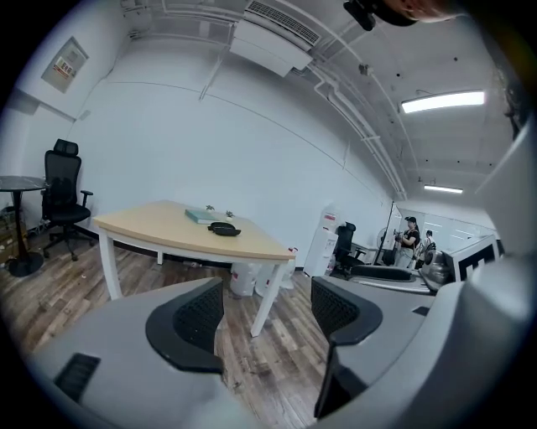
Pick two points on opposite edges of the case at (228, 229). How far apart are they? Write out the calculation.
True span ≈ 19.2 cm
Edge pixels: (208, 226), (240, 232)
Span in the image = sqrt((240 - 208)^2 + (232 - 226)^2) = 33 px
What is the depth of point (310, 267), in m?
2.13
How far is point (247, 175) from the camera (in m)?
1.54
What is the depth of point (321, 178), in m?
2.05
